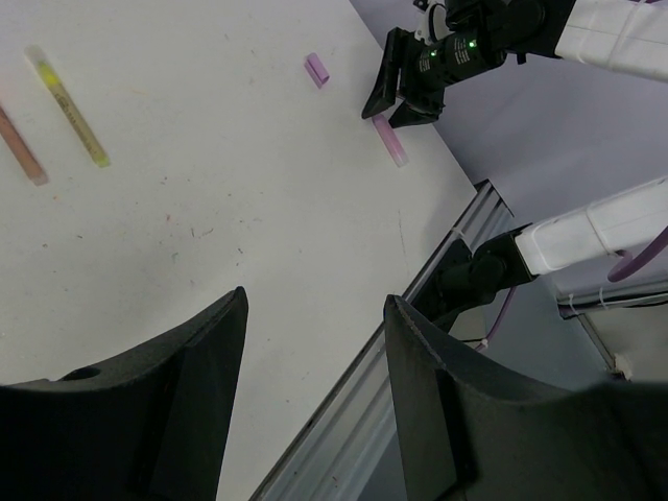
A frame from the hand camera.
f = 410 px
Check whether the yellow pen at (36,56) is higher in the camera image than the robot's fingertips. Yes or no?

Yes.

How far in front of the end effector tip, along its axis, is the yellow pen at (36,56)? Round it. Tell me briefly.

Roughly 29 centimeters.

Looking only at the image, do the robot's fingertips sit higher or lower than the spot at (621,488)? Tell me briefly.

In the image, the robot's fingertips appear higher than the spot at (621,488).

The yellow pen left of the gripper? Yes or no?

yes

